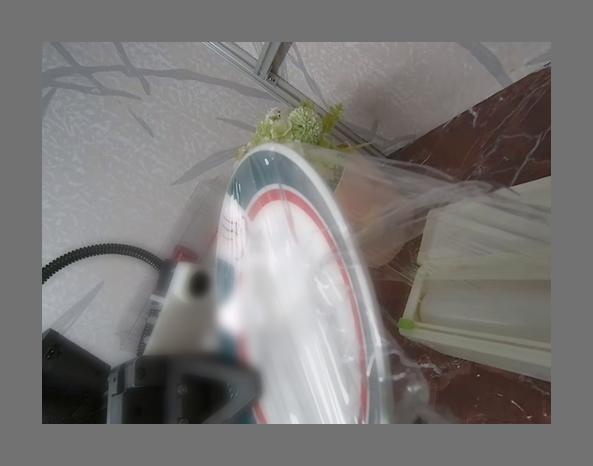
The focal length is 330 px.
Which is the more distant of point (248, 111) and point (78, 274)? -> point (248, 111)
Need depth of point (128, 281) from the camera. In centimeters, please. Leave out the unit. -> 71.8
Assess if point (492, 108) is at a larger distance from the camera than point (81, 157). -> no
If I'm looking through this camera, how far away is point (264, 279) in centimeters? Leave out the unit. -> 19.0
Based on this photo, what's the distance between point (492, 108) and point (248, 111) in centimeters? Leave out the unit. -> 54.9
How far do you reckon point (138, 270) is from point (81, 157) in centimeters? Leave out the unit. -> 24.4
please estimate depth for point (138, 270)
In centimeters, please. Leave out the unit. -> 72.6
